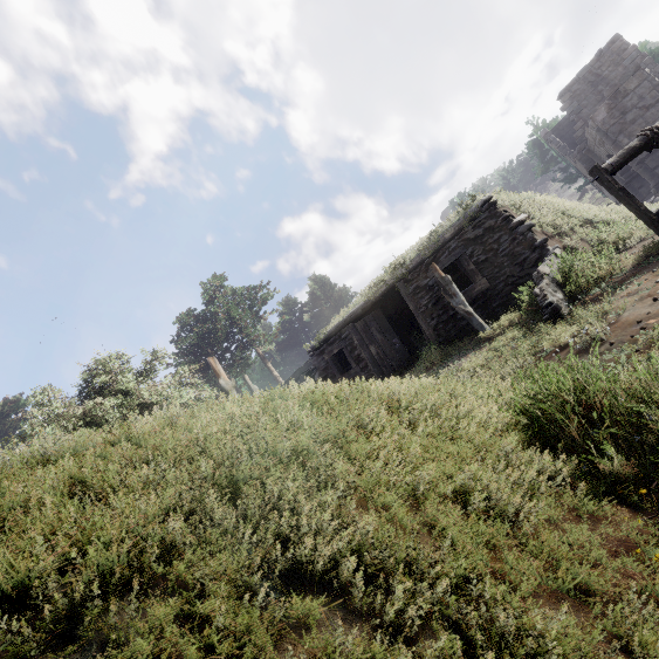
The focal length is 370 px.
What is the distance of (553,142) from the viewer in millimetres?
31492

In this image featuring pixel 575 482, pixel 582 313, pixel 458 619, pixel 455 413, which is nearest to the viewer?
pixel 458 619

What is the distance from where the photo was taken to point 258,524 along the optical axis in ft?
6.44

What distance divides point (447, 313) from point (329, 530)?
33.1 feet

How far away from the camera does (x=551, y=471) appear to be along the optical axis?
291cm

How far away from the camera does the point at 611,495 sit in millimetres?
2664

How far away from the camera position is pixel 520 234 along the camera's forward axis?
31.3ft

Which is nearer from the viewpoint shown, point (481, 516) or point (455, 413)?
point (481, 516)

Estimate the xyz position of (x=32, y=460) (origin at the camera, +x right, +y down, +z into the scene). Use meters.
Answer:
(-1.97, 0.87, 2.36)

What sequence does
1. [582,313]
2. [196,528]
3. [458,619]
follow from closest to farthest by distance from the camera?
[458,619]
[196,528]
[582,313]

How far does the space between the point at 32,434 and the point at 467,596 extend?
47.6ft

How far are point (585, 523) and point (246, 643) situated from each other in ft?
7.07

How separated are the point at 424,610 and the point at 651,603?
1089 millimetres

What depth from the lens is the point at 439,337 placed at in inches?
457

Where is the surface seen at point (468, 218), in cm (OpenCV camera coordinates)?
(363, -288, 1010)

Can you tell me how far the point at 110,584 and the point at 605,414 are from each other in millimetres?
3742

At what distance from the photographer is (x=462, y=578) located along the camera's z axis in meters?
1.98

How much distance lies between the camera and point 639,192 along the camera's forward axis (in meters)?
25.1

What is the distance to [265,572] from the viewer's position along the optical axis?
1752mm

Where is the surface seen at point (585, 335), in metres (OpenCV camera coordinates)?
(3.41, 0.10, 5.15)

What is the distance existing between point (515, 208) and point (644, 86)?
55.3ft

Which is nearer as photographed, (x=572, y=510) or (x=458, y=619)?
(x=458, y=619)

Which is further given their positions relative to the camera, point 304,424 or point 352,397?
point 352,397
